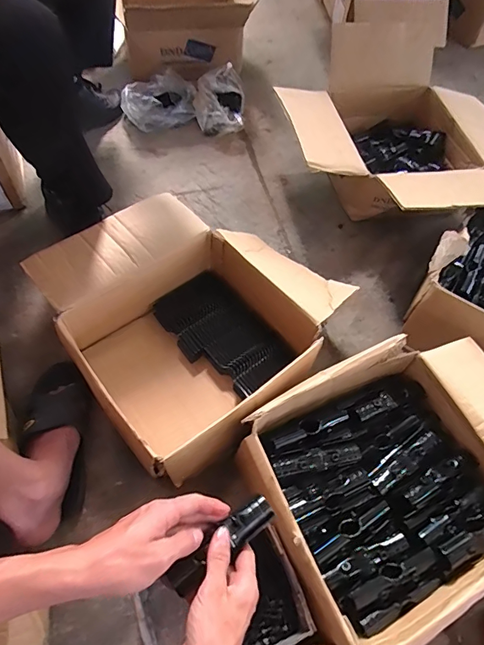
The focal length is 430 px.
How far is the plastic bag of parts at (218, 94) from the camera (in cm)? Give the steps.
Endpoints: (226, 63), (226, 134)
True span ≈ 18.6 cm
Span in the image = 134 - 63 = 71 px
Distance = focal length * true span / span in the image = 430 * 18.6 / 71 = 112.6 cm
